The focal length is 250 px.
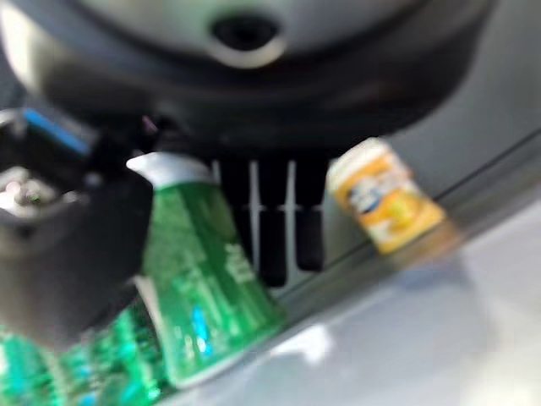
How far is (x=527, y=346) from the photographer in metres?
0.071

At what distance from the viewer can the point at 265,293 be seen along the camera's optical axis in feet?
0.257

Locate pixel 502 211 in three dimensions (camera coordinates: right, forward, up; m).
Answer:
(0.083, 0.091, 0.000)

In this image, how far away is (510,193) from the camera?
11.6 centimetres

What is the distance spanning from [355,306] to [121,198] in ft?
0.338

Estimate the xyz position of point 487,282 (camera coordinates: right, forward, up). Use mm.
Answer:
(72, 84, -24)

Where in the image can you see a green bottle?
(203, 279)

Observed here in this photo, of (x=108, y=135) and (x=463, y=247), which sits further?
(x=463, y=247)

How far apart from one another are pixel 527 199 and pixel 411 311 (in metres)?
0.056

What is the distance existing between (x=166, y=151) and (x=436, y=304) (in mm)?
107

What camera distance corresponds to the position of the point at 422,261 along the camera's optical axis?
4.36 inches

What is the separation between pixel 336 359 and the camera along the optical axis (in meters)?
0.112

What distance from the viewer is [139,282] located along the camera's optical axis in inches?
2.77

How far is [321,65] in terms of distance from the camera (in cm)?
5.1

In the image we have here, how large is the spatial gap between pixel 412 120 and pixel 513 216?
5.7 centimetres

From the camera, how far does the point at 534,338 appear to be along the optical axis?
71 millimetres

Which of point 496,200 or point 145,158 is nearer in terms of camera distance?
point 145,158
